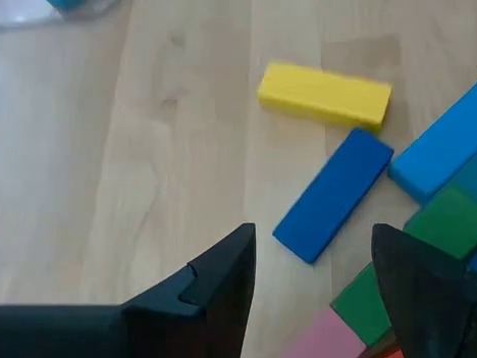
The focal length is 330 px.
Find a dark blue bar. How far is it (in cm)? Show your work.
Pixel: (333, 196)
Endpoints: (291, 250), (376, 138)
Span in the image = sqrt((376 - 291)**2 + (250 - 138)**2) = 141 px
Physical span ~ 7.2 cm
Distance = focal length * physical span / span in the image = 330 * 7.2 / 141 = 16.9 cm
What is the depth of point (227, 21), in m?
0.227
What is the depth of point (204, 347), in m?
0.061
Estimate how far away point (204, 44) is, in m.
0.224
